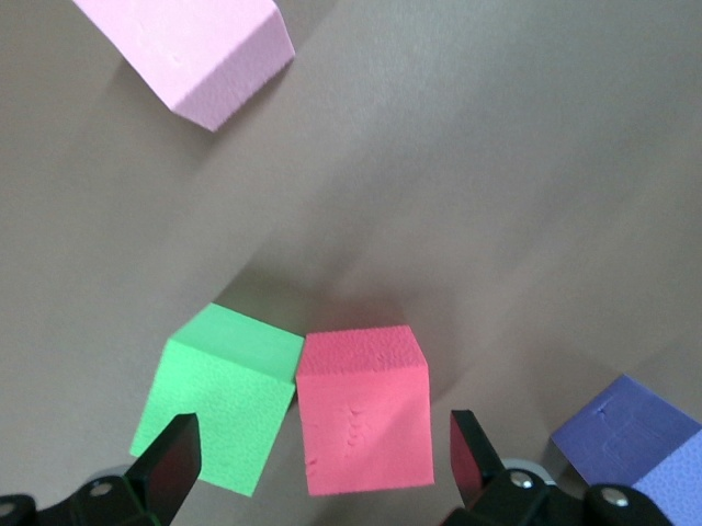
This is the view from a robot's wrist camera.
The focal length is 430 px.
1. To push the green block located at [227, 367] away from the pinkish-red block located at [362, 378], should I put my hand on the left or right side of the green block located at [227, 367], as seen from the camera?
right
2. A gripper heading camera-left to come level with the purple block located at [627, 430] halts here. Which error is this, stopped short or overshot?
overshot
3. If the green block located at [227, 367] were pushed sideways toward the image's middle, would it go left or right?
right
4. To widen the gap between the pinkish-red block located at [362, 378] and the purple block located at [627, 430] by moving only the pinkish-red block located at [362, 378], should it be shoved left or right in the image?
left
